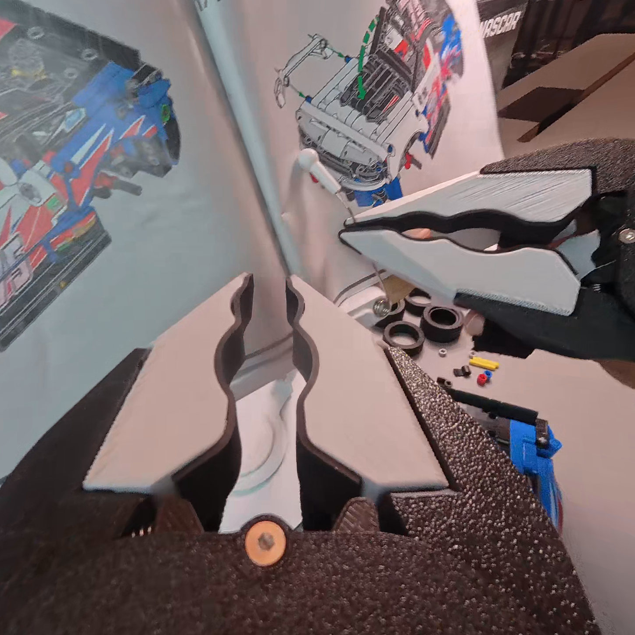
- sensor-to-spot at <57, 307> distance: 5 in
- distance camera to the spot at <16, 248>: 4 in
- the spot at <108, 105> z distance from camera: 5 in
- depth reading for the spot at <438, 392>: 3 in
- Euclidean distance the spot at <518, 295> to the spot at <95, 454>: 6 in
